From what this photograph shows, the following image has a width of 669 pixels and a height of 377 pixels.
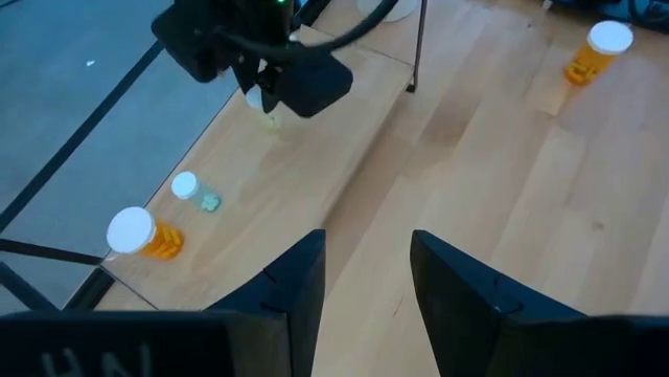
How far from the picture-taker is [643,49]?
1.507 feet

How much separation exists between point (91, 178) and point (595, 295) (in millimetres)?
1791

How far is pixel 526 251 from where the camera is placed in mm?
383

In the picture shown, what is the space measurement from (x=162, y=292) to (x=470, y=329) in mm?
383

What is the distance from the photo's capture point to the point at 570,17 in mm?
492

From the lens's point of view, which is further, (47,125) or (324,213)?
(47,125)

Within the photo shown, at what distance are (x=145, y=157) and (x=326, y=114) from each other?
4.495ft

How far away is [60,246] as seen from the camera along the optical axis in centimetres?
138.8

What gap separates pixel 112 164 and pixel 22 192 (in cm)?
42.4

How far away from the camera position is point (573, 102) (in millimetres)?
443

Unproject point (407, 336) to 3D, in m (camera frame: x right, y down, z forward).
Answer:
(0.076, 0.156, 0.366)

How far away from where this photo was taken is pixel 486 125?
445 millimetres

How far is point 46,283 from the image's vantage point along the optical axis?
131.6 centimetres

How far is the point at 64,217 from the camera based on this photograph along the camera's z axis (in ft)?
4.712

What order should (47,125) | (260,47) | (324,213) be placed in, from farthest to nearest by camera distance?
1. (47,125)
2. (324,213)
3. (260,47)

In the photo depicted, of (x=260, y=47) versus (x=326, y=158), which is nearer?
(x=260, y=47)

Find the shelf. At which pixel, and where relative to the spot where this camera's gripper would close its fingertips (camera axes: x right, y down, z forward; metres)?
(314,157), offset (-0.038, -0.061, 0.296)

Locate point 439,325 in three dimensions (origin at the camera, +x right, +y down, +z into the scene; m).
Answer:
(0.025, 0.033, 0.083)
